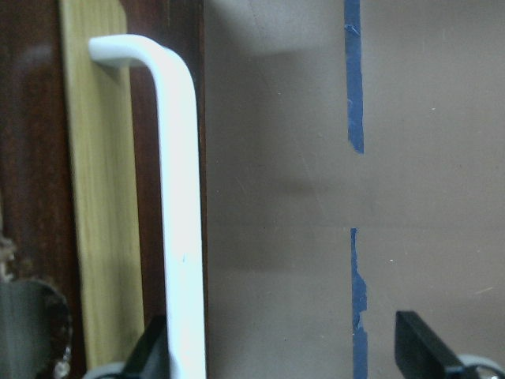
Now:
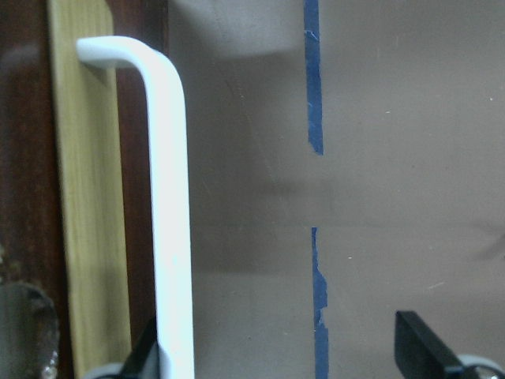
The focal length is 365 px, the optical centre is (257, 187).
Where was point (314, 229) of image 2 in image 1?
[354, 230]
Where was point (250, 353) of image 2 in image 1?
[286, 355]
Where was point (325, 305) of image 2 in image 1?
[364, 309]
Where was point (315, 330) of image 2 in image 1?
[353, 333]
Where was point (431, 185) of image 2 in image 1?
[480, 185]
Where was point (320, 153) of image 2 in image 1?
[361, 152]
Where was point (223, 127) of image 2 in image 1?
[259, 125]
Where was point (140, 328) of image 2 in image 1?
moved
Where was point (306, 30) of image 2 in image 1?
[346, 24]
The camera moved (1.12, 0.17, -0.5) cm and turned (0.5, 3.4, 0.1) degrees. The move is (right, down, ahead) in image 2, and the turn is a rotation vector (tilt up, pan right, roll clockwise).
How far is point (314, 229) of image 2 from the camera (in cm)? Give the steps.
Match in image 1: (354, 230)
Lens distortion: small
With the camera's turn undone = (354, 230) rotated by (-0.5, -3.4, -0.1) degrees = (331, 232)
Disparity in x = 331 - 314 = 17 px
Pixels from centre = 331 - 257 = 74 px
Depth = (focal length * move right - pixels from centre * move ahead) / disparity = (365 * 1.12 - 74 * (-0.5)) / 17 = (408.8 - (-37)) / 17 = 445.8 / 17 = 26.2 cm
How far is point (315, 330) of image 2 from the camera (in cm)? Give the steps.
Match in image 1: (353, 333)
Lens distortion: small
With the camera's turn undone = (353, 333) rotated by (-0.5, -3.4, -0.1) degrees = (331, 335)
Disparity in x = 331 - 315 = 16 px
Pixels from centre = 331 - 257 = 74 px
Depth = (focal length * move right - pixels from centre * move ahead) / disparity = (365 * 1.12 - 74 * (-0.5)) / 16 = (408.8 - (-37)) / 16 = 445.8 / 16 = 27.9 cm
